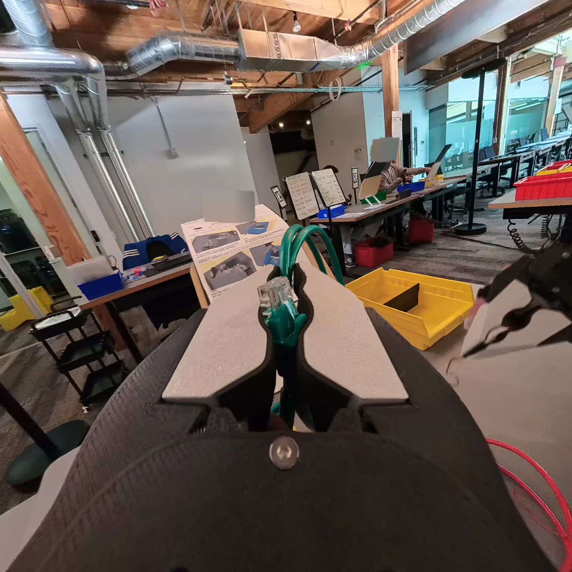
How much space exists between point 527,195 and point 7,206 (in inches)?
230.42

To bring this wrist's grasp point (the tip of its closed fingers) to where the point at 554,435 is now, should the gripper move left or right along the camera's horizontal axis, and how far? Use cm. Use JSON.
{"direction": "right", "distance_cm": 41.2}

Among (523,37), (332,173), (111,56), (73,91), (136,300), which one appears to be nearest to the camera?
(136,300)

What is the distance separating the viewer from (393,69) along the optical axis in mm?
3811

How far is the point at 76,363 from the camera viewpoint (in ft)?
5.256

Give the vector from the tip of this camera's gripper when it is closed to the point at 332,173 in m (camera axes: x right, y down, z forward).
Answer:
(0.400, -0.967, 1.943)

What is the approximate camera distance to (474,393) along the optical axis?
45.7 centimetres

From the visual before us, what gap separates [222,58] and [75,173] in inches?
89.36

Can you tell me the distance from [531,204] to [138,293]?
2.423 metres

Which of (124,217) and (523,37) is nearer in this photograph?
(124,217)

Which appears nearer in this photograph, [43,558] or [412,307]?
[43,558]

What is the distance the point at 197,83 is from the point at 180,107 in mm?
470

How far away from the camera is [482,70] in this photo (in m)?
2.695

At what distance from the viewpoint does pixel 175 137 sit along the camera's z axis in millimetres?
4009

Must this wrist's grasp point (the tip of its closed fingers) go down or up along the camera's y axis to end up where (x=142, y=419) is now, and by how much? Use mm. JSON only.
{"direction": "down", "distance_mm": 43}

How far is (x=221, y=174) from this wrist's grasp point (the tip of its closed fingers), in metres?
5.011

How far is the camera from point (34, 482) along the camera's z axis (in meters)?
1.285

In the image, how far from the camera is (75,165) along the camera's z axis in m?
2.970

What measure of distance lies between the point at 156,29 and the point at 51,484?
15.426 ft

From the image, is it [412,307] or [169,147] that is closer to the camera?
[412,307]

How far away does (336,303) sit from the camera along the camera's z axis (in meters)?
0.096

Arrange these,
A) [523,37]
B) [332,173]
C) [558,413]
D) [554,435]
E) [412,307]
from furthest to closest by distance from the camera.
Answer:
[523,37] → [332,173] → [412,307] → [558,413] → [554,435]

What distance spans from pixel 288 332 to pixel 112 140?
4.652 metres

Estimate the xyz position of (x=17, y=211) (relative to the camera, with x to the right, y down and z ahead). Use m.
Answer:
(-4.110, -1.136, 3.669)

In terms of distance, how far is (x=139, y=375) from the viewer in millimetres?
68

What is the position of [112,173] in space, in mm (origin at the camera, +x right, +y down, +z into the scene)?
(-2600, -1692, 3601)

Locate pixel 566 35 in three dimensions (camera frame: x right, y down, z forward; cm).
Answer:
(515.2, -460.4, 441.3)
